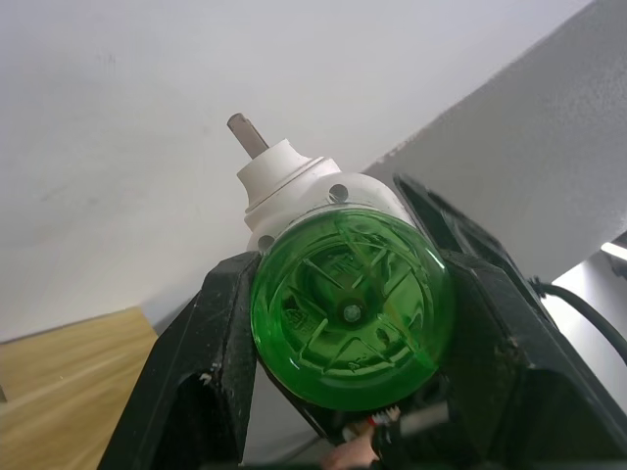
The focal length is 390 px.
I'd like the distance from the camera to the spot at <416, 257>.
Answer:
Maybe 8.1 cm.
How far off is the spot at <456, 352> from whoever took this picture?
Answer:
Depth: 7.9 cm.
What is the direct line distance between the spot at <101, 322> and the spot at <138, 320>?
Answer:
Close to 6.2 cm.
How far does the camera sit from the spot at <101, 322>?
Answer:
Roughly 46.8 cm from the viewpoint.
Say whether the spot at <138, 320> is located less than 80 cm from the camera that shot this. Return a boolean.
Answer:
True
